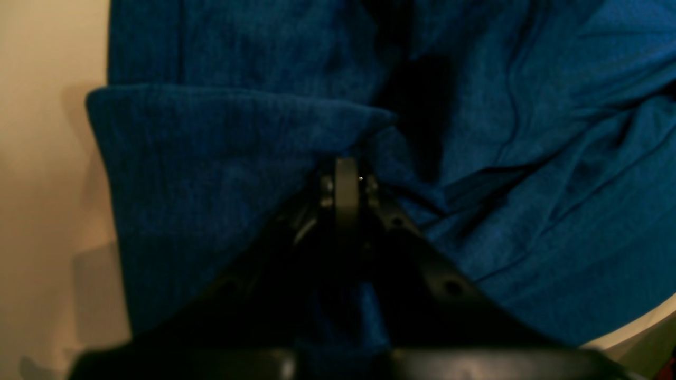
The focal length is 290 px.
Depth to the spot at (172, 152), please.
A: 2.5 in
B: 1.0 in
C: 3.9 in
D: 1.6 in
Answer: C
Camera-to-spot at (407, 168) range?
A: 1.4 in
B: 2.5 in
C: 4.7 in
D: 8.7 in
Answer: C
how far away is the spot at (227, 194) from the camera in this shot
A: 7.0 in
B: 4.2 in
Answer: B
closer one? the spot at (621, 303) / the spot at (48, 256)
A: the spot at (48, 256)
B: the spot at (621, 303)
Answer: A
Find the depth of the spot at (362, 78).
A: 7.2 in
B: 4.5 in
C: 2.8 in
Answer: B
